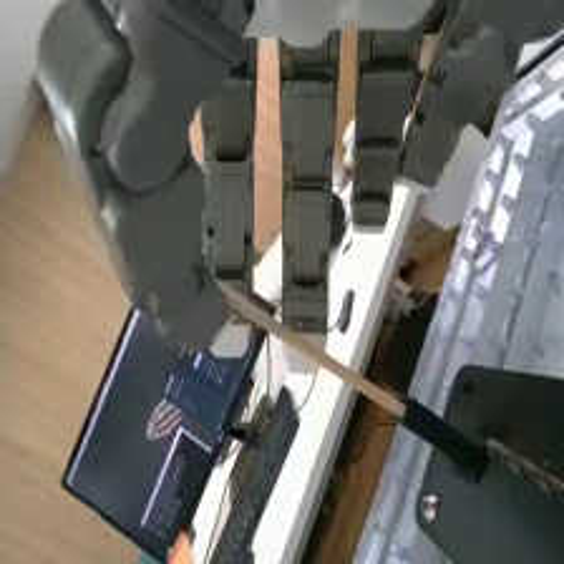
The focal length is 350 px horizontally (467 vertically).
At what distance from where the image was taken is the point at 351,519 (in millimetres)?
1753

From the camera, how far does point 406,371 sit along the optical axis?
905mm

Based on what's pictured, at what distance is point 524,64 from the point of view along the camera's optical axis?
266 mm

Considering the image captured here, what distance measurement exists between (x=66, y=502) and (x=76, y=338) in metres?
0.836

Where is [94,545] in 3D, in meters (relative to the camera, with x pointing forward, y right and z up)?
(2.341, -1.309, -1.365)

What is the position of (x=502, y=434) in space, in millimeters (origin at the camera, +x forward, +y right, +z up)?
(149, 94, -50)

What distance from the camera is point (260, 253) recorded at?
2521 millimetres

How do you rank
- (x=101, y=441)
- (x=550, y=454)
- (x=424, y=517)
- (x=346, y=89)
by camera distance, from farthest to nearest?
(x=346, y=89)
(x=101, y=441)
(x=424, y=517)
(x=550, y=454)

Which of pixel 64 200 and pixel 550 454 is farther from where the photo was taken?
pixel 64 200

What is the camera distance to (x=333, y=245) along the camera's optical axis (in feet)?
2.920

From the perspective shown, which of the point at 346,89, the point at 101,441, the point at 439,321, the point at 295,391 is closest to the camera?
the point at 439,321

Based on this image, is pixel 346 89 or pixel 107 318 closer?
pixel 107 318

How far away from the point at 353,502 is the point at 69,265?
2.240 metres

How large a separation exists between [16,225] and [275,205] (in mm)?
1836

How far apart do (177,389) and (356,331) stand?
1.662 feet

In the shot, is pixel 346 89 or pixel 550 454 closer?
pixel 550 454

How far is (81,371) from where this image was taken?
7.952ft

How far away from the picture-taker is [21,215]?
7.937 feet

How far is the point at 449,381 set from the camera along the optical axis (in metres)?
0.214

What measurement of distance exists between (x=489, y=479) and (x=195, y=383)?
2.600 feet

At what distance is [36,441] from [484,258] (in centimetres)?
291.6

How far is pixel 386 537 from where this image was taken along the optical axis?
214 mm

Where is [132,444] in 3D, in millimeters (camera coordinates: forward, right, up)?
(854, -382, -307)
